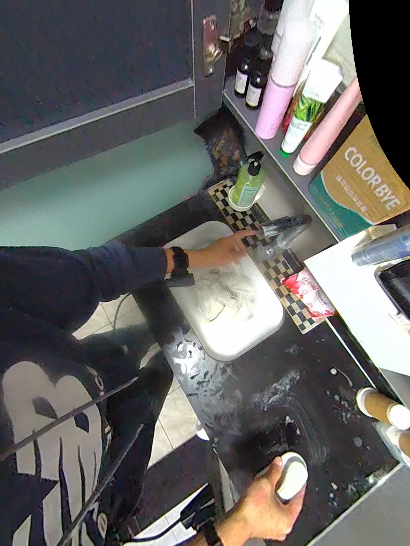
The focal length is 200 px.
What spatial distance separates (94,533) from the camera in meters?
0.22

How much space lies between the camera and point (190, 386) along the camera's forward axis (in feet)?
1.91

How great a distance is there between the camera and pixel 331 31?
9.81 inches

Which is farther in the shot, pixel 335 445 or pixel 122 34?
pixel 335 445

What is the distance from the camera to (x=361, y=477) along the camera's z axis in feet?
1.83

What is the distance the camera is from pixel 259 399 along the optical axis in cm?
57.8

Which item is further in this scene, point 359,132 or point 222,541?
point 222,541

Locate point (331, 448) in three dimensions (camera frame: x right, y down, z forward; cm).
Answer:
(35.9, 49.9, 56.0)

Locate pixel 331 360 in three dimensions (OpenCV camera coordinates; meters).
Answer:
(0.392, 0.271, 0.611)

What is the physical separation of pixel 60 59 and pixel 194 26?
0.18m

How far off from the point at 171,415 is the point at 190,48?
65.69 inches

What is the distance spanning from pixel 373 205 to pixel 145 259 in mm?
388

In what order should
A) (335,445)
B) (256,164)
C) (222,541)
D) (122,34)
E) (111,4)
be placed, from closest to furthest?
(111,4)
(122,34)
(222,541)
(256,164)
(335,445)

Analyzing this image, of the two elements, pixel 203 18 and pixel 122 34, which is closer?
pixel 122 34

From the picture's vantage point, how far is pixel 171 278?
19.07 inches

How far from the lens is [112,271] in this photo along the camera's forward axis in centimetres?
39.1

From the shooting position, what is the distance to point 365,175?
0.23m

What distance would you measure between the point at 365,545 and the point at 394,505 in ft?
0.39

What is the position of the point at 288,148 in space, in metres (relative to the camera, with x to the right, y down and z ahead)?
(0.136, -0.203, 0.321)

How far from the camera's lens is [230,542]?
13.25 inches

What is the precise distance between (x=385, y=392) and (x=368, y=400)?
0.169ft

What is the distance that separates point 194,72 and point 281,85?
0.484ft

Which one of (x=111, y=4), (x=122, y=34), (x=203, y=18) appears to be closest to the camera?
(x=111, y=4)
